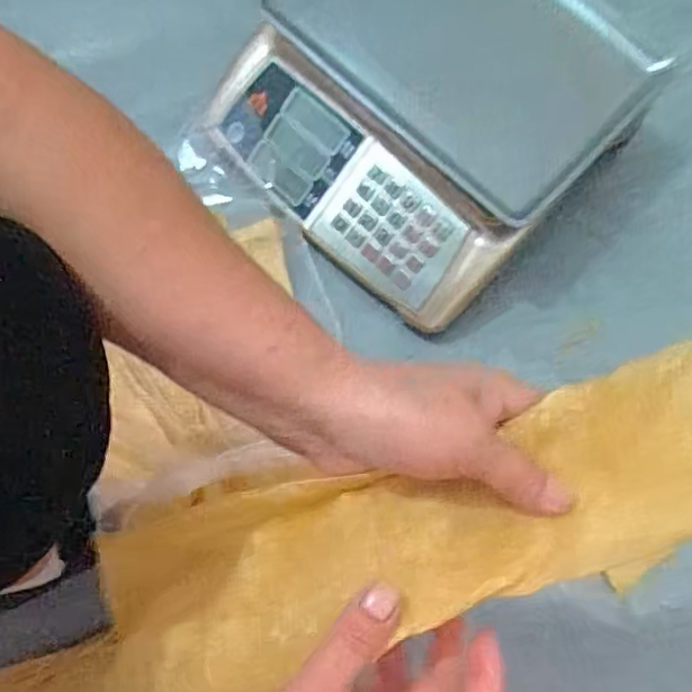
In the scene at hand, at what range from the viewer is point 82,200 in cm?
26.4

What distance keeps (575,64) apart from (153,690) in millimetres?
828

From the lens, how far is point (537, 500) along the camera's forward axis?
28.1cm

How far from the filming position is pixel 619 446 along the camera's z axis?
0.961 feet

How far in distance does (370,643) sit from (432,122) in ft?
2.76

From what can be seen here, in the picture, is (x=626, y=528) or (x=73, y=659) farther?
(x=73, y=659)

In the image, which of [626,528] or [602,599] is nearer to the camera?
[626,528]

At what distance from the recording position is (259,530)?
1.005 feet

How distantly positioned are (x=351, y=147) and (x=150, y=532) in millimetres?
463

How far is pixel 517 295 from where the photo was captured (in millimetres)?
688

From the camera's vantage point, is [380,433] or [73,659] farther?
[73,659]

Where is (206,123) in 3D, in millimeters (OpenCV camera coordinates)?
(-144, -220, 711)

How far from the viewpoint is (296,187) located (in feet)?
2.26

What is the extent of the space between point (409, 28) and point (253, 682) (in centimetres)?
78.3

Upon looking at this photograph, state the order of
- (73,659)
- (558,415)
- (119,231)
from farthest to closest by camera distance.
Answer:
(73,659), (558,415), (119,231)

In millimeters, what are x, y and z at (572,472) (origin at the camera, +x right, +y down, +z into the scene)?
(103, 59, 292)

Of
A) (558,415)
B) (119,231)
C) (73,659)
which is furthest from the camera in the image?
(73,659)

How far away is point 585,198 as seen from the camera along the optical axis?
723 millimetres

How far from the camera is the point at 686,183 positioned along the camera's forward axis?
74.4 centimetres

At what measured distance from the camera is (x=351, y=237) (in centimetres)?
67.2

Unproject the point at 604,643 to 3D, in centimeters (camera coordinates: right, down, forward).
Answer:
(24.5, 28.3, 57.9)

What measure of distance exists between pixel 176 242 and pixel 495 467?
16.3 cm

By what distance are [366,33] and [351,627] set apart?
748 millimetres
